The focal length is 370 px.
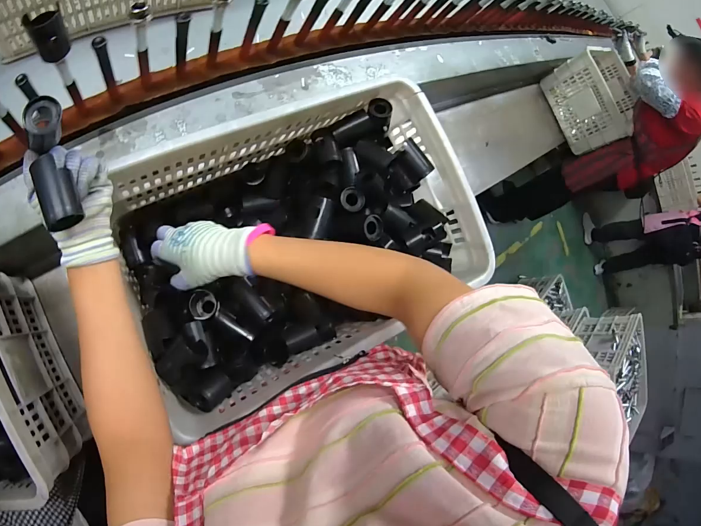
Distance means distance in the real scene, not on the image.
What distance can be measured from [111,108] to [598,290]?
10.279ft

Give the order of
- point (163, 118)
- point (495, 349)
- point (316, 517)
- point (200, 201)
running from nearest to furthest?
1. point (316, 517)
2. point (495, 349)
3. point (163, 118)
4. point (200, 201)

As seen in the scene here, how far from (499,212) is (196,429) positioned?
1915 mm

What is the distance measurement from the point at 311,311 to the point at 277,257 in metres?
0.168

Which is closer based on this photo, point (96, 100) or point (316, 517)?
point (316, 517)

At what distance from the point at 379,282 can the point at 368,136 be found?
1.024 feet

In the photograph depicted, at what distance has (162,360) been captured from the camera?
1.340 feet

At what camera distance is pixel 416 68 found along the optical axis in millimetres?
677

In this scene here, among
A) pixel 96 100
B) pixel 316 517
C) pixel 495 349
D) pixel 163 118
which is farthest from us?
pixel 163 118

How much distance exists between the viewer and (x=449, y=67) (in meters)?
0.717

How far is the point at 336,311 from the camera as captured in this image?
1.807 feet

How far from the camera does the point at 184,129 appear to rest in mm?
471

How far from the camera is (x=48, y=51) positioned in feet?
0.776

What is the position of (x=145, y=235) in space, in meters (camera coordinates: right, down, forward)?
(-0.323, -0.042, 0.509)

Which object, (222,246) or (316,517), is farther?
(222,246)

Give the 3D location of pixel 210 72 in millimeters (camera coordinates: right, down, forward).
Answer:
(-204, -290, 466)

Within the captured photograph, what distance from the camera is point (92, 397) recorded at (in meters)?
0.268

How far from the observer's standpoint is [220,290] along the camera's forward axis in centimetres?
53.1

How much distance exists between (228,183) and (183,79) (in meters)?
0.197

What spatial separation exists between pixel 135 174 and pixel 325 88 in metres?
0.351

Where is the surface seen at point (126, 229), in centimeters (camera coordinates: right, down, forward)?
(-35.9, -5.2, 50.4)

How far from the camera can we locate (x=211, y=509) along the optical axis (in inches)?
8.18

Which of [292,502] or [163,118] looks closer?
[292,502]
